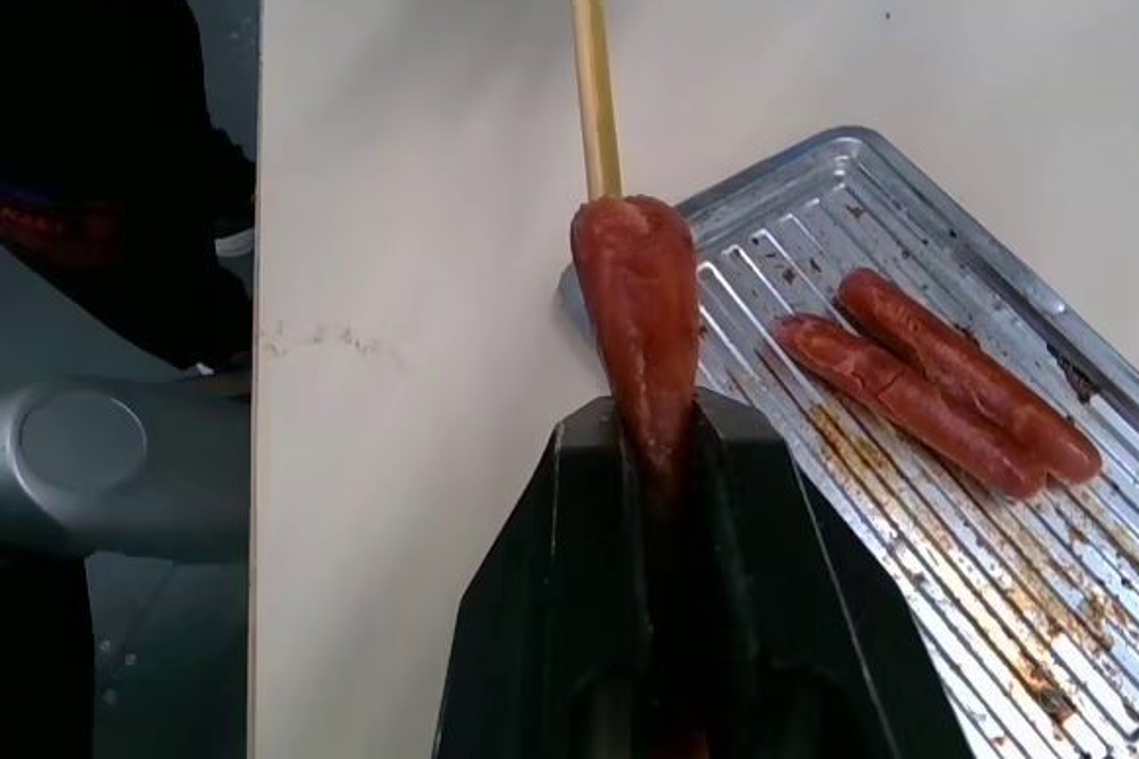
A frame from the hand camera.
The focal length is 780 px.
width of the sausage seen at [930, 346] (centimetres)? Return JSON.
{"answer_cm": 1.7}
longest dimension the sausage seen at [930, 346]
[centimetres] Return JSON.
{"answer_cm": 9.2}
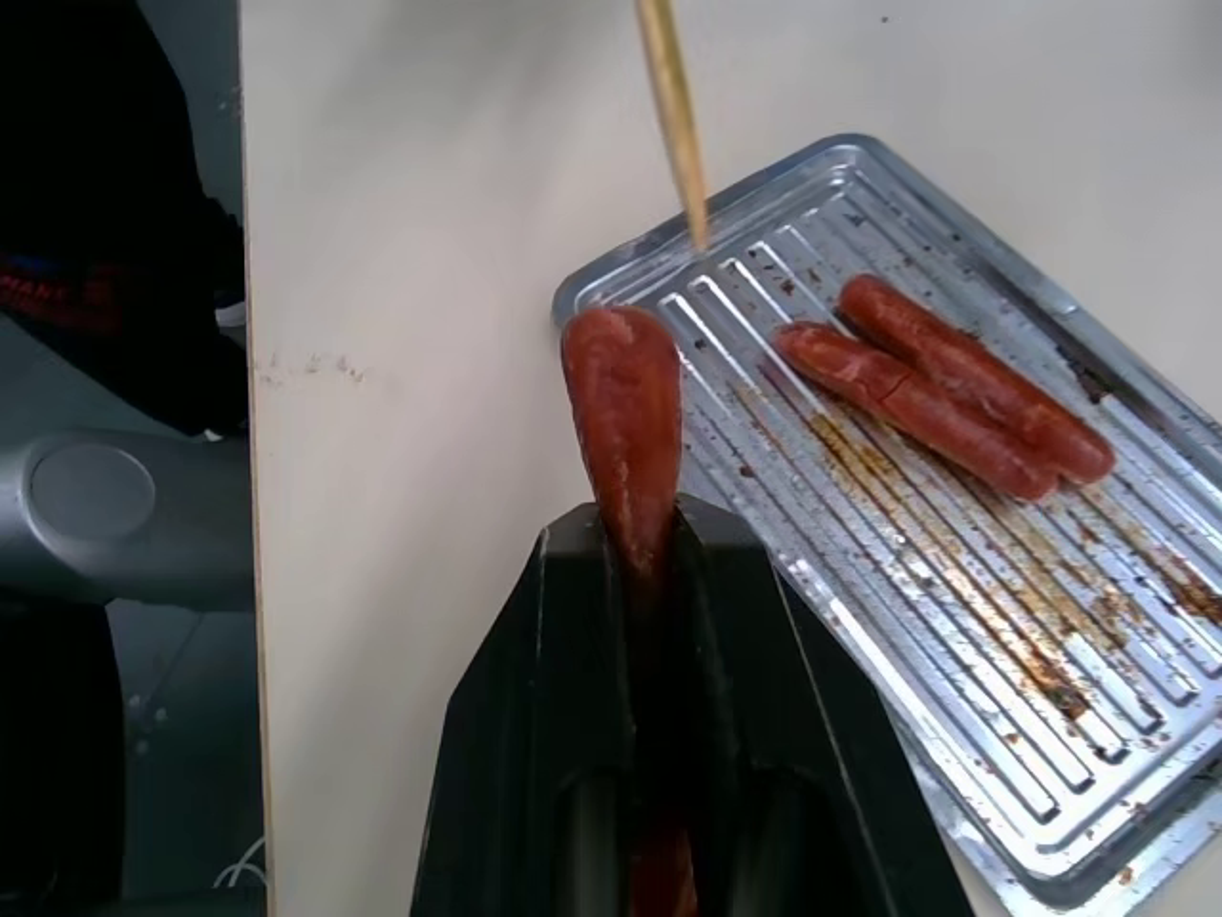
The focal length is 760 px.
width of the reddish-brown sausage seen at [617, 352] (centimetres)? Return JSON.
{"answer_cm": 1.2}
